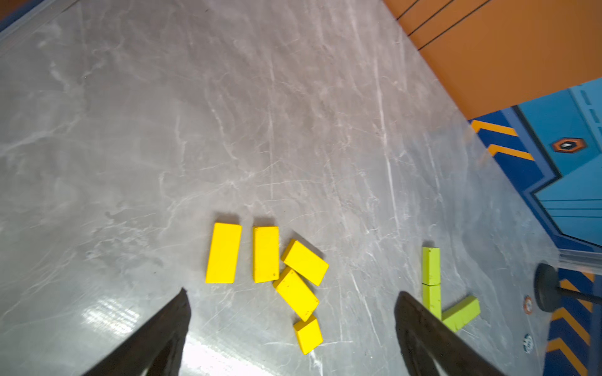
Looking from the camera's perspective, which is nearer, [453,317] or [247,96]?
[247,96]

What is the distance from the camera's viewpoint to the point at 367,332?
321 millimetres

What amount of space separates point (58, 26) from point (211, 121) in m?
0.152

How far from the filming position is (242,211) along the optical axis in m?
0.257

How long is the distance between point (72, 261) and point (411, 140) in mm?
490

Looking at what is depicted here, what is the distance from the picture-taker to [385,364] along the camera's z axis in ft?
1.088

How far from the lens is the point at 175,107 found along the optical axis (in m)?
0.235

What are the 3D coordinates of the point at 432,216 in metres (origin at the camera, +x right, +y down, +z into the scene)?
(0.267, 0.058, 0.405)

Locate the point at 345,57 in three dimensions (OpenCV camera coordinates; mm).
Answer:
(84, -194, 343)

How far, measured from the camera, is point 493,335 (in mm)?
460

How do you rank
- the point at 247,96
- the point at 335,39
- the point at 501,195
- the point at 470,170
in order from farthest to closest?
the point at 501,195
the point at 470,170
the point at 335,39
the point at 247,96

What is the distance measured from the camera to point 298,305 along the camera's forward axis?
0.262m

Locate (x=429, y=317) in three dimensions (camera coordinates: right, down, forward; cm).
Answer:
(5.0, 4.6, 7.8)

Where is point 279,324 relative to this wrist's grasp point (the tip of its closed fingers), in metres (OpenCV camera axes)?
(-0.018, 0.115, 0.171)

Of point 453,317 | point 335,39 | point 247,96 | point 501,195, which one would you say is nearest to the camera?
point 247,96

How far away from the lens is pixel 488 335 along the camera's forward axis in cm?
45.3

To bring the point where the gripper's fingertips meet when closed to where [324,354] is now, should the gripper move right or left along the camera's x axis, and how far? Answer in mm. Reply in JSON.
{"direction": "right", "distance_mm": 42}

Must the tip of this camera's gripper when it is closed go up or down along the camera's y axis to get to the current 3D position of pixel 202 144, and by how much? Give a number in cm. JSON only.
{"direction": "up", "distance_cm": 9.4}

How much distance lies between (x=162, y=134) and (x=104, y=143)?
2.01 inches

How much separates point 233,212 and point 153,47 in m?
0.191

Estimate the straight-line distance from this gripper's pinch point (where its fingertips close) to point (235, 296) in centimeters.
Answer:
18.1

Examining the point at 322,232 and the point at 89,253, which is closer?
the point at 89,253

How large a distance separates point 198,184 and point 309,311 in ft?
0.658

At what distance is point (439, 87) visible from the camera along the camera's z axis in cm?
44.5

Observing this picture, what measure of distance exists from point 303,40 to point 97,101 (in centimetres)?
26.4

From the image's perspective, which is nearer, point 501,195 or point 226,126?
point 226,126

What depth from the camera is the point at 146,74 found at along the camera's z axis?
226mm
